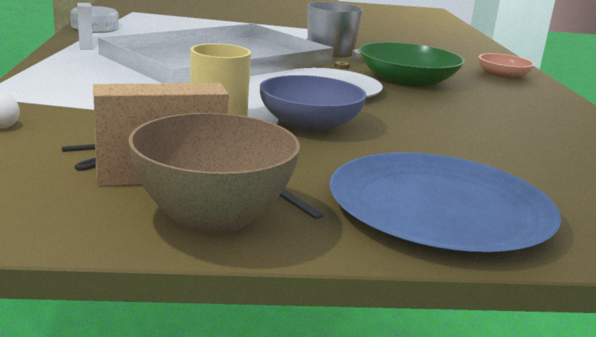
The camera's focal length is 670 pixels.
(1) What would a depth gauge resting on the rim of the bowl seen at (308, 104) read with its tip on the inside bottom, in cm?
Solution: 4 centimeters.
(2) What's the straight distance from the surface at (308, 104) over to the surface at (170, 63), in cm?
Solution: 37 centimeters.
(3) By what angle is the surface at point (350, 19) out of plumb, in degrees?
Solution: 4 deg.
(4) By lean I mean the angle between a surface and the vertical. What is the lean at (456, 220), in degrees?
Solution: 90 deg.
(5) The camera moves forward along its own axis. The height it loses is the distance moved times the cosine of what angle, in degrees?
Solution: 67 deg.
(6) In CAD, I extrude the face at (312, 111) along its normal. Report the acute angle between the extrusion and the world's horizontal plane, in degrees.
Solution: 12 deg.
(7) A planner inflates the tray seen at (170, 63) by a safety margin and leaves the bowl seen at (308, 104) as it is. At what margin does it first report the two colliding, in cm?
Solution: 15 centimeters.
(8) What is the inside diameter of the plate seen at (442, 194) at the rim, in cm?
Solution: 21 centimeters.
